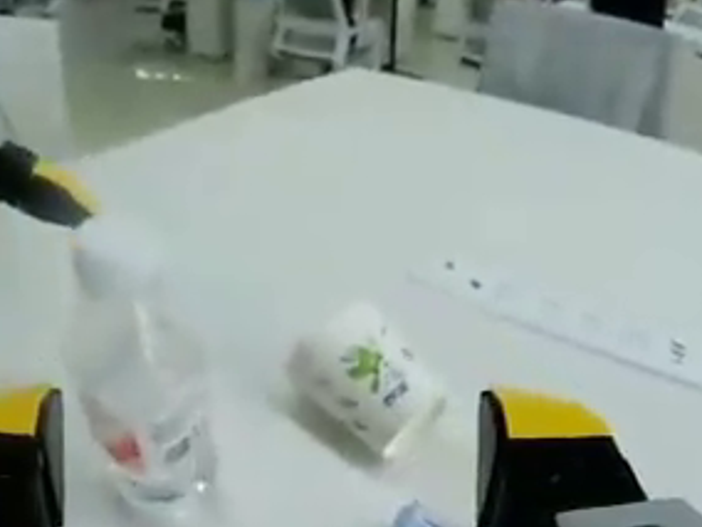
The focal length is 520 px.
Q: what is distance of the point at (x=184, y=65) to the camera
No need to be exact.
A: The camera is 153 inches from the point at (x=184, y=65).
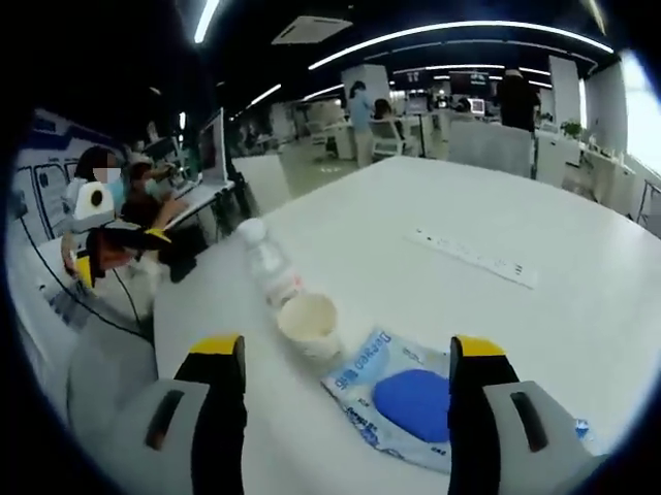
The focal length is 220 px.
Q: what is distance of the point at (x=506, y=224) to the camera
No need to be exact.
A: The camera is 16 inches from the point at (x=506, y=224).
